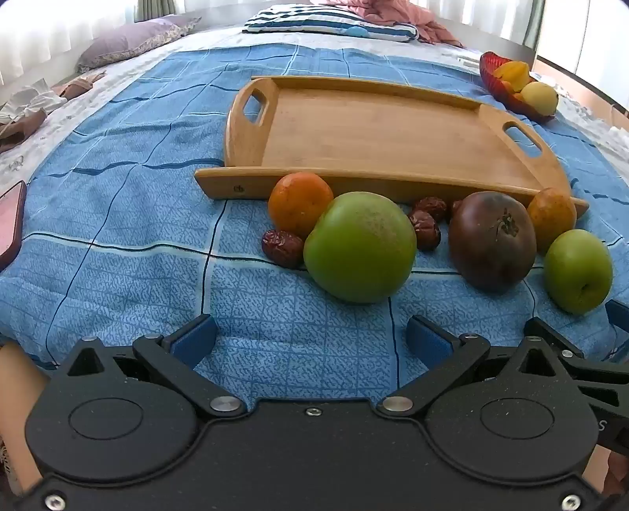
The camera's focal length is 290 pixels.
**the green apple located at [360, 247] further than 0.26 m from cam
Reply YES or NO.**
NO

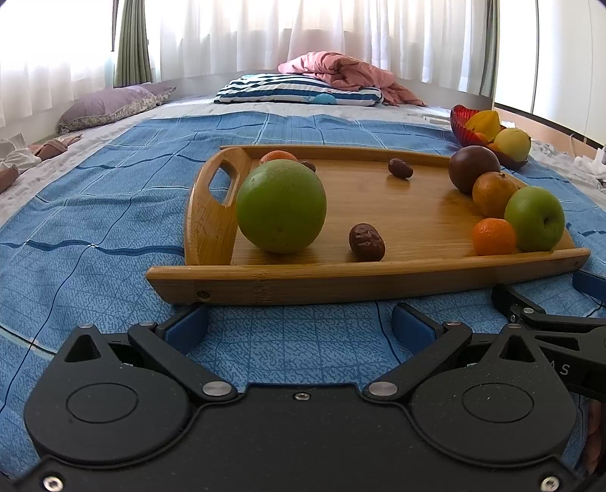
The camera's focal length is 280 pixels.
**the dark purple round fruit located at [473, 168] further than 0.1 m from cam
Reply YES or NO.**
YES

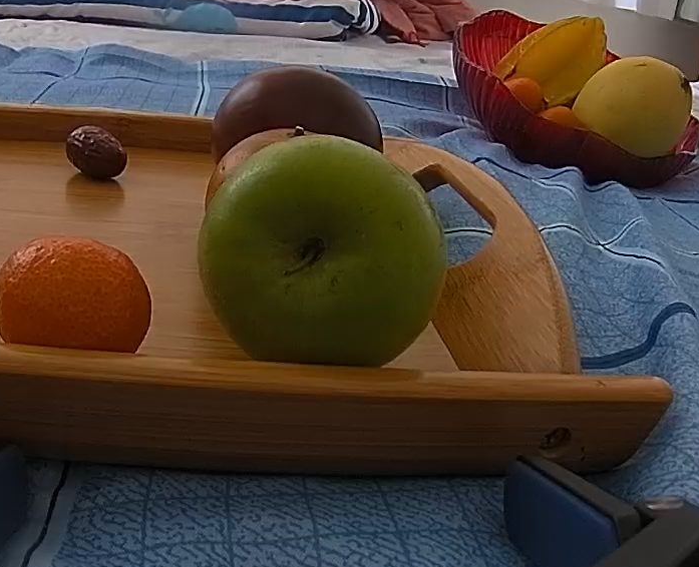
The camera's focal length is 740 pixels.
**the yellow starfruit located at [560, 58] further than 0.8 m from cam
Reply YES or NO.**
NO

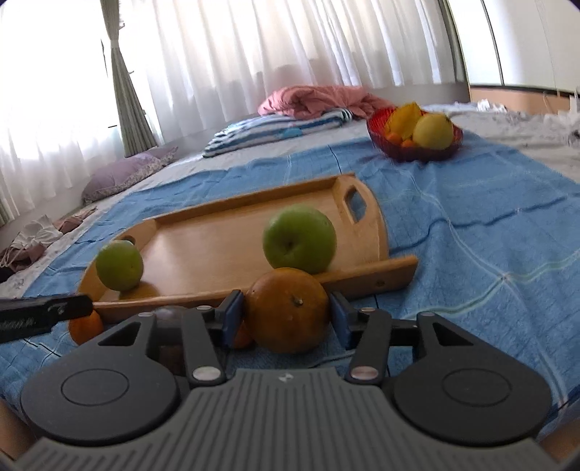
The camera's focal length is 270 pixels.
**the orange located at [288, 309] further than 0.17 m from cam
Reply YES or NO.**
NO

